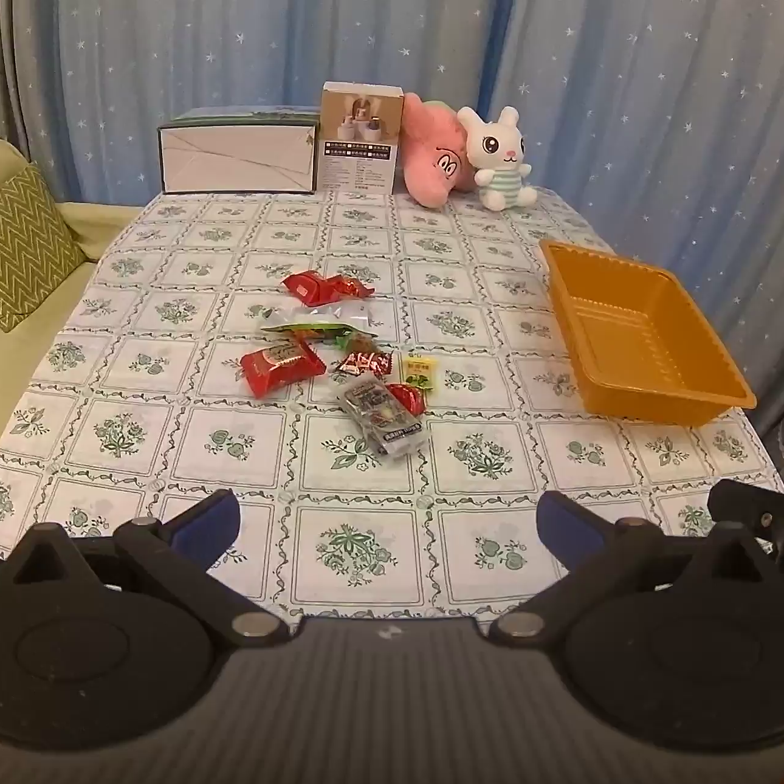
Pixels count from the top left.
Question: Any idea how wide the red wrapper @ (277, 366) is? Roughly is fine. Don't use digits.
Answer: three centimetres

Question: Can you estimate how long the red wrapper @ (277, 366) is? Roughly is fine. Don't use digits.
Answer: six centimetres

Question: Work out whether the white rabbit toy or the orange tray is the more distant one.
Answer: the white rabbit toy

